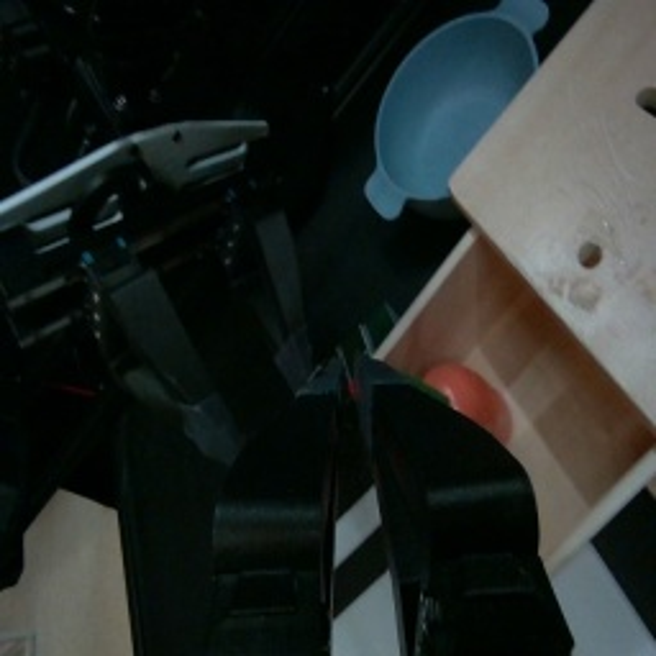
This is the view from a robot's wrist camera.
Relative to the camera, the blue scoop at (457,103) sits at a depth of 0.344 m.
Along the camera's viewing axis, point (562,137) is 0.188 m out.
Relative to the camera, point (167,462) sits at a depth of 0.452 m.
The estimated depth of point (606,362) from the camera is 0.158 m.
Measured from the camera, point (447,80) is 0.340 m away.
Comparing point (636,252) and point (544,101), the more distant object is point (544,101).
